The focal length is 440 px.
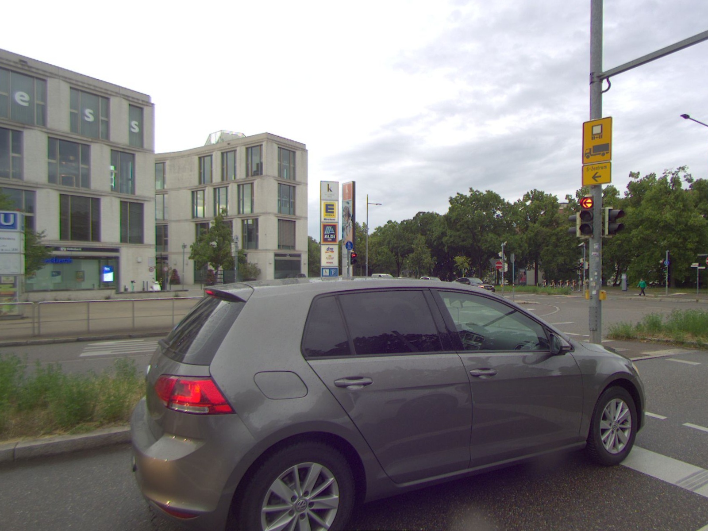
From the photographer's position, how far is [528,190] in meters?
71.2

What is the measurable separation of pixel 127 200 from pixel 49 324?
88.6 feet

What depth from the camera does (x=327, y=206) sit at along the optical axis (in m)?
39.6

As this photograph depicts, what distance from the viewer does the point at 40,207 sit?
3331 centimetres

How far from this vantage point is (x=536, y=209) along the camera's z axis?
6786 cm

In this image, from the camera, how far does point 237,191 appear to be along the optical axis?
52142 millimetres

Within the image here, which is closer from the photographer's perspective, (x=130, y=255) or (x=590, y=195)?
(x=130, y=255)

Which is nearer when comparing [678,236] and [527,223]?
[678,236]

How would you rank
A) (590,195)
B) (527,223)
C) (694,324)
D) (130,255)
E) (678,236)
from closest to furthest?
(694,324) < (130,255) < (678,236) < (590,195) < (527,223)

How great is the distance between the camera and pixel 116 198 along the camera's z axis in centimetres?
3723

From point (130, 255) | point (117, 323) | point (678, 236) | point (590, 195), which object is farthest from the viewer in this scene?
point (590, 195)

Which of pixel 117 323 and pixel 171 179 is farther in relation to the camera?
pixel 171 179

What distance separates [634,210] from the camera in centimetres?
4917

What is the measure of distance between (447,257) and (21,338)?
71.8m

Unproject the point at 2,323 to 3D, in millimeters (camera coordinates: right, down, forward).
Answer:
(-11034, 1769, 14525)

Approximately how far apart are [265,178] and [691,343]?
4451cm

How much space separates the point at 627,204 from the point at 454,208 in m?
21.3

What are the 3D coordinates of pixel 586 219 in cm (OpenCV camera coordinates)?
(3020, -572, 5472)

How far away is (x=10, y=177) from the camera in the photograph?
31.9m

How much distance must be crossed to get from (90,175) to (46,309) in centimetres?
2047

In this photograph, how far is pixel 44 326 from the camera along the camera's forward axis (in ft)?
44.8

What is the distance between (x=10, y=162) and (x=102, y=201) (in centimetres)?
601

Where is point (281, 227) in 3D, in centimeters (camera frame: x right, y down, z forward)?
(-835, -419, 5116)
